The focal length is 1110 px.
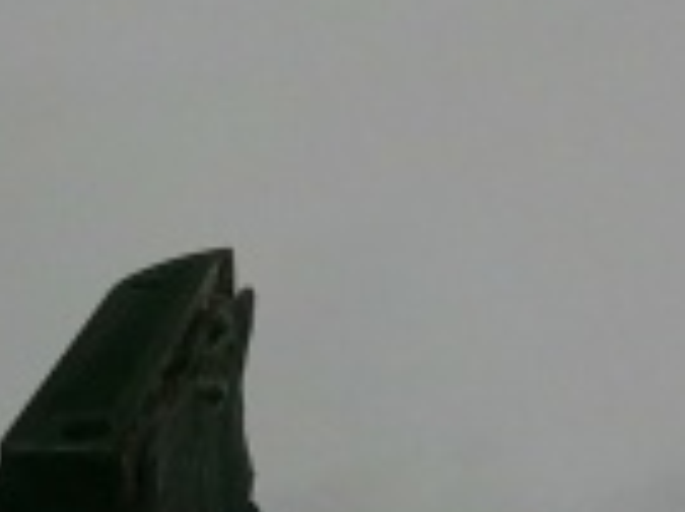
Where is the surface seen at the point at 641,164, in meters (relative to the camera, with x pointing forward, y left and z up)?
(0.243, -0.067, 0.020)

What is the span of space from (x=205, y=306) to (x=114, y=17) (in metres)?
0.210

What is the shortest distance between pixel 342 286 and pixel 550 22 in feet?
0.350

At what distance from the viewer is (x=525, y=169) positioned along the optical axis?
243 millimetres

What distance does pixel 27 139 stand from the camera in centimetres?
25.4

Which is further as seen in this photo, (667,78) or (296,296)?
(667,78)

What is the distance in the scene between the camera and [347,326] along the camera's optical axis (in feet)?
0.693

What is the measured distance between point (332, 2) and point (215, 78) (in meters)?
0.043

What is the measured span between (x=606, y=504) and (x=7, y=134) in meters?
0.157

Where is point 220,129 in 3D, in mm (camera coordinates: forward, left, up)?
(255, 27, 29)

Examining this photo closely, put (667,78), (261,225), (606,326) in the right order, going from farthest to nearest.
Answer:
1. (667,78)
2. (261,225)
3. (606,326)

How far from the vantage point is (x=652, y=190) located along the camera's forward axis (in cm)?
23.6

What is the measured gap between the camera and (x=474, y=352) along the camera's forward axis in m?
0.205

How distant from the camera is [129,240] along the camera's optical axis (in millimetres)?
230

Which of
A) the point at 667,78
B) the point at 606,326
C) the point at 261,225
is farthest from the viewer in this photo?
the point at 667,78

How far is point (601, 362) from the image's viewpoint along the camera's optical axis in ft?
0.667

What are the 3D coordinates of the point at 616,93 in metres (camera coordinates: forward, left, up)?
(0.261, -0.065, 0.038)

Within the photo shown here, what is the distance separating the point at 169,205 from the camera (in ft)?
0.777

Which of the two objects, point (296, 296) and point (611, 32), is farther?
point (611, 32)

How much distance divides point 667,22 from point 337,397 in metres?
0.146

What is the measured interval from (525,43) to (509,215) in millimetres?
64

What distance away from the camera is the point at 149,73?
271mm

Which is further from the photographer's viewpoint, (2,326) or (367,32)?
(367,32)
